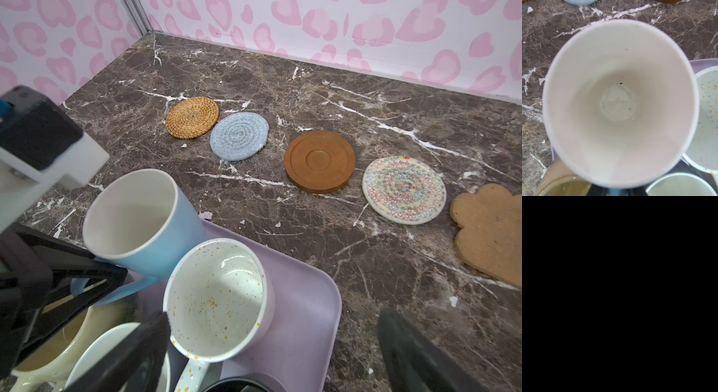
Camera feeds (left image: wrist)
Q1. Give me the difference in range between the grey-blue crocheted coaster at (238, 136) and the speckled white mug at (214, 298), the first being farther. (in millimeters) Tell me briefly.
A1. 122 millimeters, approximately.

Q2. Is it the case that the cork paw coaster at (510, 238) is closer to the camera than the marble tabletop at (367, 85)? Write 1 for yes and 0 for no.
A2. 1

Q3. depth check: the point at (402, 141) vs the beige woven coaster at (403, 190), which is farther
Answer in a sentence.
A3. The point at (402, 141) is the more distant one.

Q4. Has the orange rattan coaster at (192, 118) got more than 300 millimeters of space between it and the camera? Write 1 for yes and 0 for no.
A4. 1

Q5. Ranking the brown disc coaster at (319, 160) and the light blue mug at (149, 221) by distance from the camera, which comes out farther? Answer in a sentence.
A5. I'd go with the brown disc coaster.

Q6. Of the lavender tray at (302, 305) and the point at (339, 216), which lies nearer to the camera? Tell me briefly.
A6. The lavender tray at (302, 305), by the look of it.

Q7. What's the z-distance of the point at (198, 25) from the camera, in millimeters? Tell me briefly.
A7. Looks like 593 millimeters.

